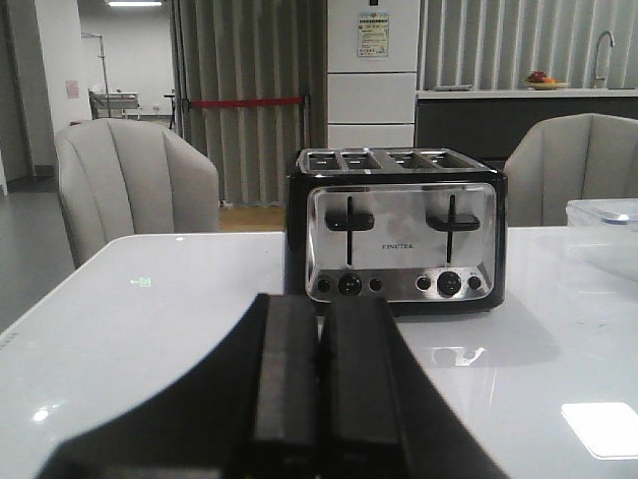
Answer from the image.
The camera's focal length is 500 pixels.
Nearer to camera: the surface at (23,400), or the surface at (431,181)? the surface at (23,400)
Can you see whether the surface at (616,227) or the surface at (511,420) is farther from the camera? the surface at (616,227)
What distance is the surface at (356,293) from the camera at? ~58 centimetres
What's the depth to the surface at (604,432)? ~41 centimetres
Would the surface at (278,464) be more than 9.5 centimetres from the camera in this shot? no
